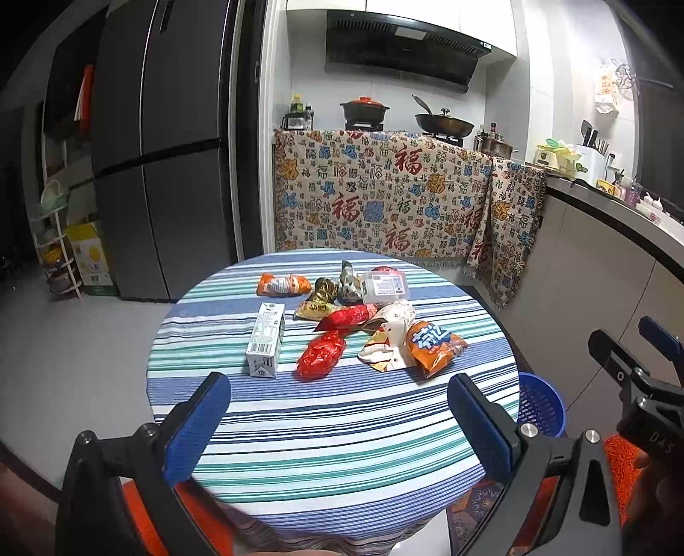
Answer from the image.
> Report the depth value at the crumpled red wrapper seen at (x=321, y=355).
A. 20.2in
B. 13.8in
B
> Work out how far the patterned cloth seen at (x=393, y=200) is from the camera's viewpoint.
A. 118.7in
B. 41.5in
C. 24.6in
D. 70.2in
B
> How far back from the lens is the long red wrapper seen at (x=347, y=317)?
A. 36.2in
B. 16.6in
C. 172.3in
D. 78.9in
B
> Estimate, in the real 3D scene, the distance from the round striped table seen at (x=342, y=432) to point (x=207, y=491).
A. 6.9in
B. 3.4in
A
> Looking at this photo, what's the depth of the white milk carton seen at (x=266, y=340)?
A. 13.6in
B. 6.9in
A
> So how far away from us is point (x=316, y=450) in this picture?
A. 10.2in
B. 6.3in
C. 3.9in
A
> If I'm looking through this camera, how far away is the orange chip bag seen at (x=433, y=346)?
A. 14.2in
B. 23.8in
A
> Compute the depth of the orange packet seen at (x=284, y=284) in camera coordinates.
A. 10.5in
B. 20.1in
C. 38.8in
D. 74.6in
B
